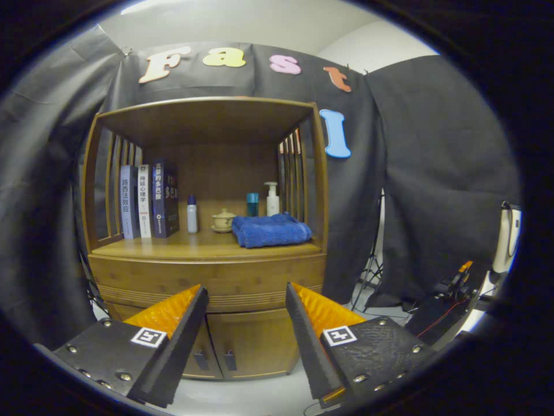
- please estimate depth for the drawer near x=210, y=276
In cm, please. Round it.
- 33 centimetres
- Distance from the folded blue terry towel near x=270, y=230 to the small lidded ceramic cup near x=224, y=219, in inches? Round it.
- 9 inches
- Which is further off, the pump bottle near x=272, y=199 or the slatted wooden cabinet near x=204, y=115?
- The pump bottle
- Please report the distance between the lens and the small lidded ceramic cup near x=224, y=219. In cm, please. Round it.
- 59 centimetres
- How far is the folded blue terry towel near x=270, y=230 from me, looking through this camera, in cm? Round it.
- 43 centimetres
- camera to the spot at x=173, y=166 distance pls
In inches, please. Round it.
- 23 inches
